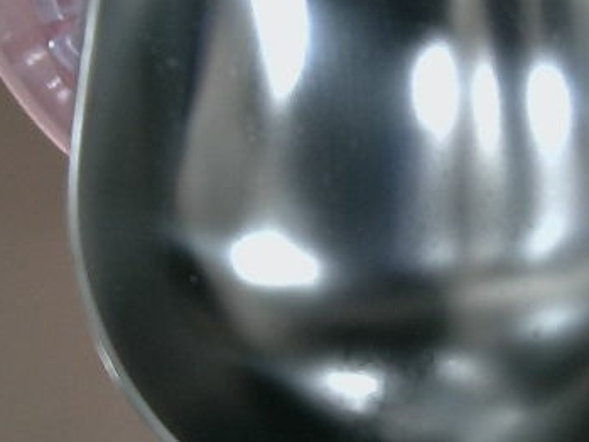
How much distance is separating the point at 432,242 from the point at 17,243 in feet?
0.625

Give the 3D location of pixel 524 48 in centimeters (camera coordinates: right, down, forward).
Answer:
(4.3, -3.2, 14.6)

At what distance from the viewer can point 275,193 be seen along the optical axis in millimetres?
144

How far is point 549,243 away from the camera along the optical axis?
0.459 feet

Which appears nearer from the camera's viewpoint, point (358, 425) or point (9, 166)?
point (358, 425)

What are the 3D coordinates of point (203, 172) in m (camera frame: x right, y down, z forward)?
(-0.017, -0.009, 0.145)

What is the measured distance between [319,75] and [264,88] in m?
0.011

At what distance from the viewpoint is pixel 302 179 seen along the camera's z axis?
14.4 cm

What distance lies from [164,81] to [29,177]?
0.530 ft

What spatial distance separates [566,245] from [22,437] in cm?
21.4

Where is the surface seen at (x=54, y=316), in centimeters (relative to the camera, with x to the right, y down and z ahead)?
(-8.6, 3.4, 28.4)

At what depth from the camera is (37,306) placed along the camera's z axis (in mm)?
284

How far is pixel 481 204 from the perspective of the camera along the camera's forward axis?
14.2 cm

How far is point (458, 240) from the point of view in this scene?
0.463ft

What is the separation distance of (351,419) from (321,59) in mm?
66

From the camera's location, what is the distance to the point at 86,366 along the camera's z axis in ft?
0.930

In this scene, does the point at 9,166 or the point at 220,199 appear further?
the point at 9,166

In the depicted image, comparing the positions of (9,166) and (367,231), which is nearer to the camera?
(367,231)

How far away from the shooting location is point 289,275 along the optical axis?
5.57 inches

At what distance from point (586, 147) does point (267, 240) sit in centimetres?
6.1

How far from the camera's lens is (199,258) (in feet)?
0.467
